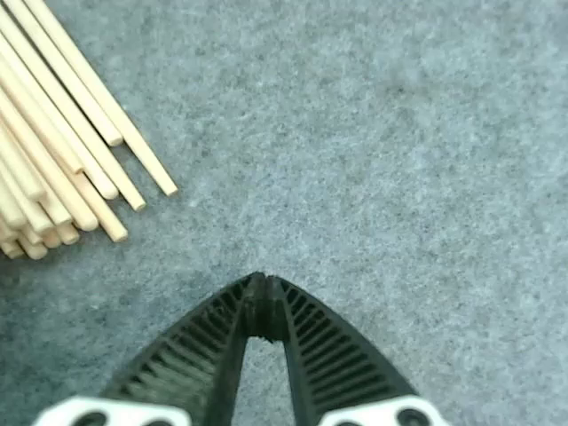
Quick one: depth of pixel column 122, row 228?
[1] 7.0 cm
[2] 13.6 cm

2

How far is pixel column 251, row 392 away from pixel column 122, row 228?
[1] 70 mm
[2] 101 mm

1

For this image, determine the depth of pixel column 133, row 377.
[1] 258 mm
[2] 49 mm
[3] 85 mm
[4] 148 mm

3

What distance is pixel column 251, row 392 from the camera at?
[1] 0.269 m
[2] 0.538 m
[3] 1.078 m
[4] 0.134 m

4

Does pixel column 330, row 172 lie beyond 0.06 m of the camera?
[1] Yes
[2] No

1

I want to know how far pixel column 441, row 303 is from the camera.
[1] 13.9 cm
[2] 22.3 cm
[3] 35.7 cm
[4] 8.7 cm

1

